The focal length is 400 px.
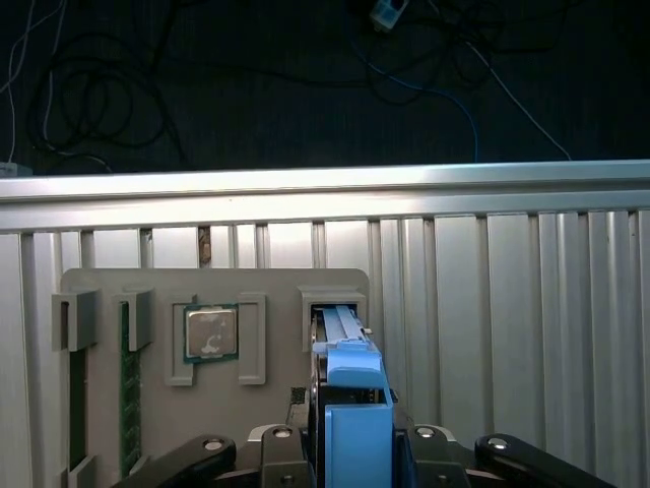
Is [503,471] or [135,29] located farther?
[135,29]

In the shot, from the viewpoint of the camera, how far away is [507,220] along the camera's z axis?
297 mm

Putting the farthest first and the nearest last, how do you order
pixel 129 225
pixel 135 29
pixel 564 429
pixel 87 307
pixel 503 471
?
1. pixel 135 29
2. pixel 564 429
3. pixel 129 225
4. pixel 87 307
5. pixel 503 471

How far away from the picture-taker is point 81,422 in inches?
10.44

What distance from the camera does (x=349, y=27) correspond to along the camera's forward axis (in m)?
1.109

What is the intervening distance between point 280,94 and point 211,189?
2.959 feet

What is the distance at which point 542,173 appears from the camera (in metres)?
0.297

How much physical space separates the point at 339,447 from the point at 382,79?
1.150m

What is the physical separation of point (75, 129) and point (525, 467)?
127.4cm

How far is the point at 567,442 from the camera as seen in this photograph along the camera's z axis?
0.299 meters

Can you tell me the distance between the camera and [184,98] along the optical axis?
1.082m

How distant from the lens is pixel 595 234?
0.301 meters

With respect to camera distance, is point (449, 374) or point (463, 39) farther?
point (463, 39)

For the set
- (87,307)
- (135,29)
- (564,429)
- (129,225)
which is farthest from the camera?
(135,29)

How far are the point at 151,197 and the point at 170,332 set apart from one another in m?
0.095

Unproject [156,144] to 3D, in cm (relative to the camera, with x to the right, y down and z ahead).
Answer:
(-45.5, -28.3, 108.0)

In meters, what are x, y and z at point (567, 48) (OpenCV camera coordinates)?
(0.704, -0.585, 1.155)

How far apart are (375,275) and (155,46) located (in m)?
1.088

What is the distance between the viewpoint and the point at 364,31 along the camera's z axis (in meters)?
1.112

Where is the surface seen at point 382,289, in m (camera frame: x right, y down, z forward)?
(0.041, 0.029, 0.290)

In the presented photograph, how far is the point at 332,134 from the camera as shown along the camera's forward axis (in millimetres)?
1107

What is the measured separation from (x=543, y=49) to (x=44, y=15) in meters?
1.392

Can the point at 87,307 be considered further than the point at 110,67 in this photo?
No
